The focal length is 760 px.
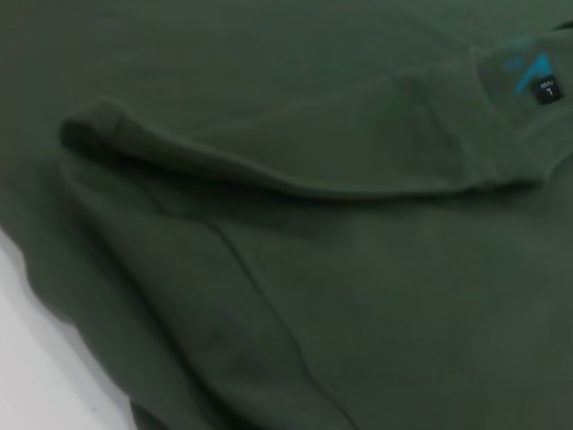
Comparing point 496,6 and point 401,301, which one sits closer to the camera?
point 401,301

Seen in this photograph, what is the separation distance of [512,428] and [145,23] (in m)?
0.260

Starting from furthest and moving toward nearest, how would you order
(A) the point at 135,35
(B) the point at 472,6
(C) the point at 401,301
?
1. (B) the point at 472,6
2. (A) the point at 135,35
3. (C) the point at 401,301

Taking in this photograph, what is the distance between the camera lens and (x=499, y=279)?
309 mm

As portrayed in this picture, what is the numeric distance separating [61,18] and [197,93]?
83 millimetres

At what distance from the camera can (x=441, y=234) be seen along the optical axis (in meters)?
0.322

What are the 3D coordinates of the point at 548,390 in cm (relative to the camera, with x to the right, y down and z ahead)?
(9.3, 6.2, 27.2)

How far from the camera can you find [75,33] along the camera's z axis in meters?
0.371

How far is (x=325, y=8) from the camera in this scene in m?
0.436

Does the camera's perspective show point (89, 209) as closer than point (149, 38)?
Yes

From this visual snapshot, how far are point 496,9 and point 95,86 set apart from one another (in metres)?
0.262

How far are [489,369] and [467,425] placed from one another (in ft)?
0.082

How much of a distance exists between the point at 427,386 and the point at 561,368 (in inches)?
2.14

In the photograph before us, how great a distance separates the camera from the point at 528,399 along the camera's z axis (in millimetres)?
268

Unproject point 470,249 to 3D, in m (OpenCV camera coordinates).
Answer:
(0.077, 0.014, 0.319)

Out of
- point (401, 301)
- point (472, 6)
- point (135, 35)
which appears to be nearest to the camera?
point (401, 301)

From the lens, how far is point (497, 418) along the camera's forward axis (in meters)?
0.261

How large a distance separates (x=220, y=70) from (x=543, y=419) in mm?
215

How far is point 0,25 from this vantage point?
1.194 feet

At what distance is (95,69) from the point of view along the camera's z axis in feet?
1.159

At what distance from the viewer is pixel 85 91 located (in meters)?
0.340

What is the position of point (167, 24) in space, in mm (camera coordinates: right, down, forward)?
(-61, -98, 391)
